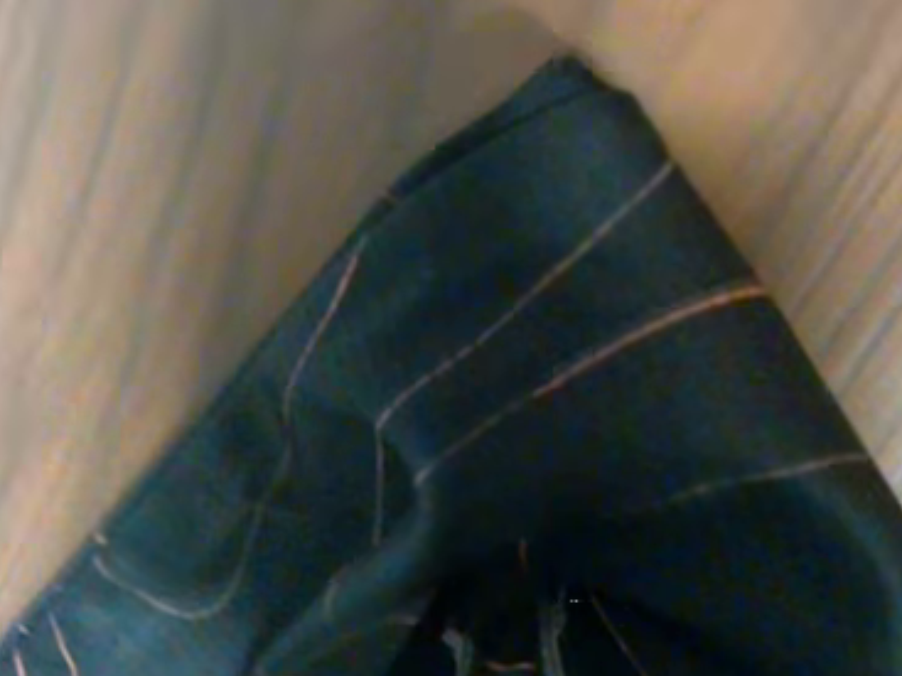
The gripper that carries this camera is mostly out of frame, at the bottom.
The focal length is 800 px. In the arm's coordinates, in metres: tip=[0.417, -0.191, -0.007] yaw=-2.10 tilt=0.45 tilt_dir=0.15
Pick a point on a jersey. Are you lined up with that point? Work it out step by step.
Jersey: pixel (561, 406)
Going straight down, the gripper lands at: (506, 642)
Gap right in the picture: about 0.007 m
Gap up in the picture: about 0.028 m
Picture right, in the arm's axes = (cos(yaw), sin(yaw)) = (cos(-2.10), sin(-2.10)) = (-0.505, -0.863)
Picture up, in the arm's axes = (-sin(yaw), cos(yaw)) = (0.863, -0.505)
Move = gap right * picture right + gap up * picture up = 0.007 * (-0.505, -0.863) + 0.028 * (0.863, -0.505) = (0.021, -0.020) m
Goal = tip + move = (0.417, -0.191) + (0.021, -0.020) = (0.438, -0.211) m
Length of the move = sqrt(0.021^2 + (-0.020)^2) = 0.029 m
Lined up (within 0.02 m)? 0.029 >= 0.02, so no
